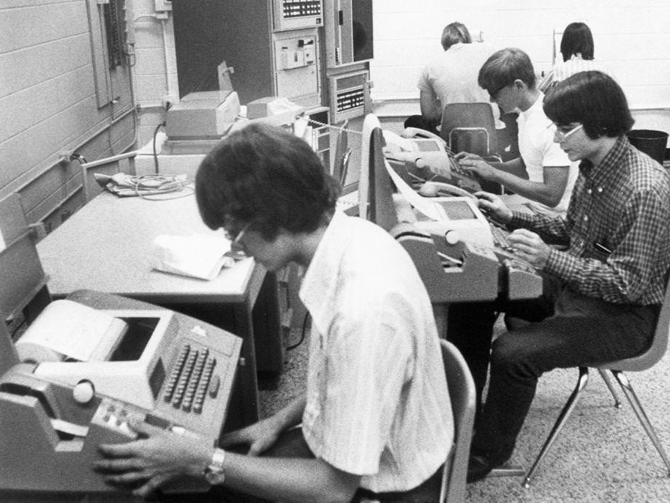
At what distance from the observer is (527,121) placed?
116 inches

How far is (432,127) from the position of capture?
5.00 meters

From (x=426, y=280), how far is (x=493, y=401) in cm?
38

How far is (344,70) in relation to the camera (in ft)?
15.8

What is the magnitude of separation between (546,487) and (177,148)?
179 cm

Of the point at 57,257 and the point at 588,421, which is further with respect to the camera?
the point at 588,421

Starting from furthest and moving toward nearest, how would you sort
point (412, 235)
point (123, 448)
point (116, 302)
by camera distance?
point (412, 235)
point (116, 302)
point (123, 448)

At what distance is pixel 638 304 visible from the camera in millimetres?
2008

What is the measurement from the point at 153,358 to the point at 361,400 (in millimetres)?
452

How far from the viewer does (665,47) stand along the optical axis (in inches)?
223

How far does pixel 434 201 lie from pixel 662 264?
0.69m

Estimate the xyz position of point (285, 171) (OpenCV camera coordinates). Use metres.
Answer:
(-0.08, -0.13, 1.18)

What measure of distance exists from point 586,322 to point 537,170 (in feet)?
3.46

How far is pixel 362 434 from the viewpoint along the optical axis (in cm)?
109

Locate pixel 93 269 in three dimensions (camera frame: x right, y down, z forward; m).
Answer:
(-0.64, 0.05, 1.98)

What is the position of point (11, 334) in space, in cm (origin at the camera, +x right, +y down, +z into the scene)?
(-61, 15, 141)

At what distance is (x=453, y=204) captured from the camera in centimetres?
237

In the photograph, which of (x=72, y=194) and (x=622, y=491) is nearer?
(x=622, y=491)

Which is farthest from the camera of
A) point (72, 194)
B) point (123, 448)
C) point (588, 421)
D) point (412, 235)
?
point (72, 194)

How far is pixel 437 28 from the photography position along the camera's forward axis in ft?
18.8

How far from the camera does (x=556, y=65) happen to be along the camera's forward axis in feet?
14.5

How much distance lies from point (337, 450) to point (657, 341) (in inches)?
49.2

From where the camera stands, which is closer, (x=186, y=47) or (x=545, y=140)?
(x=545, y=140)
